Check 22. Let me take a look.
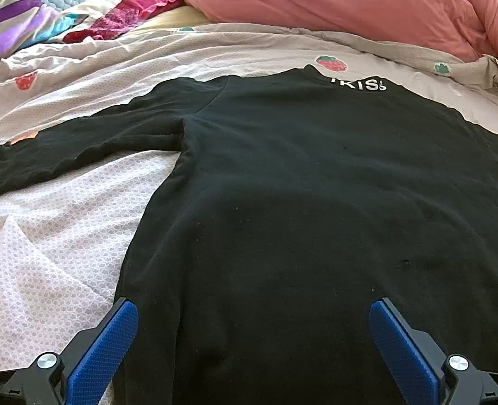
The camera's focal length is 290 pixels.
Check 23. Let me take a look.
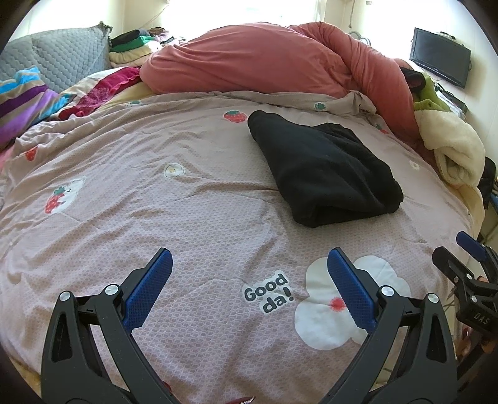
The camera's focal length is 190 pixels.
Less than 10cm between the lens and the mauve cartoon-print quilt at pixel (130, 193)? No
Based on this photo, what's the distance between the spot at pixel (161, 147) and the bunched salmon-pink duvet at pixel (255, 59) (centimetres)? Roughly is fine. About 38cm
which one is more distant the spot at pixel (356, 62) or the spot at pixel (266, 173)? The spot at pixel (356, 62)
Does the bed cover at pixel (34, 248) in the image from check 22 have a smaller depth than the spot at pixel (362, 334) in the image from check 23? No
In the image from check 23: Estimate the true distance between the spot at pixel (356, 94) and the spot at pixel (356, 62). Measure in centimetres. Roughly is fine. About 13cm
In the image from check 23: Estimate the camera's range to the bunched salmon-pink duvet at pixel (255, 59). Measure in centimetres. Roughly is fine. About 45cm
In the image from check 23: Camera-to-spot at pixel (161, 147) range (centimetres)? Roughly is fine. About 32cm
